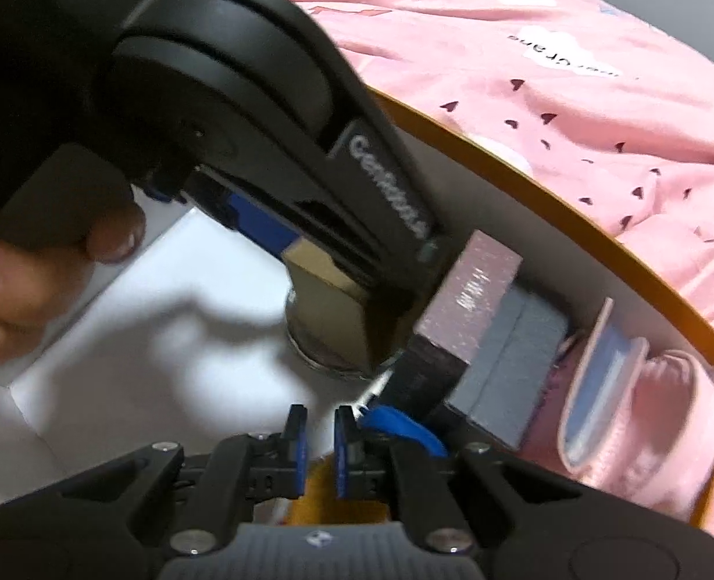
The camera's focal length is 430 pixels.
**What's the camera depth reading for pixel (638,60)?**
41.0 cm

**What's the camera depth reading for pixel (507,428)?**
14.4 cm

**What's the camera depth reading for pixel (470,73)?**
30.0 cm

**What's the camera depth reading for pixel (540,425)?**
13.2 cm

